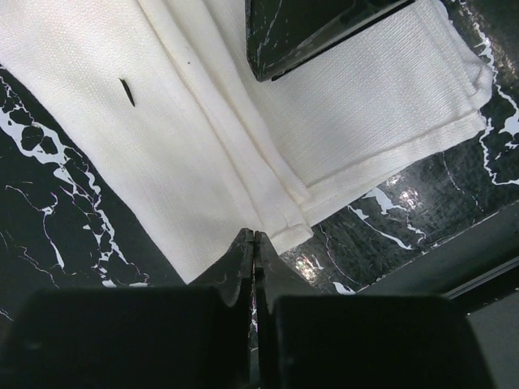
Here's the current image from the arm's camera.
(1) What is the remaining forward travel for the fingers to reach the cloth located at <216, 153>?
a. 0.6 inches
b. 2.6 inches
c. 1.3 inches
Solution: c
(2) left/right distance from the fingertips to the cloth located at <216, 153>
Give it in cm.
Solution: left by 2.0 centimetres
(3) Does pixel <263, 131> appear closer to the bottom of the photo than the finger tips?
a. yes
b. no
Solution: b
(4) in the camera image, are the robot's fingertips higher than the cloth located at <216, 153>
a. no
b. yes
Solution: a
